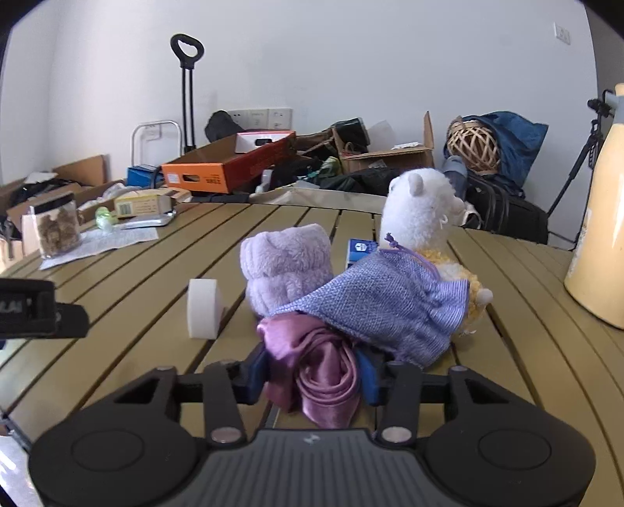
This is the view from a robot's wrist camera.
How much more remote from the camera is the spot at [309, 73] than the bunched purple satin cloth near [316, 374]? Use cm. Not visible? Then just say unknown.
75.6cm
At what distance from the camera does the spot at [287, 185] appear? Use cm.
62.1cm
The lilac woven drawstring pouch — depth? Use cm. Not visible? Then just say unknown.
15.9cm
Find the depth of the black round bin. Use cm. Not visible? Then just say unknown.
unknown
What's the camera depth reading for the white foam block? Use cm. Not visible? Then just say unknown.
19.9cm
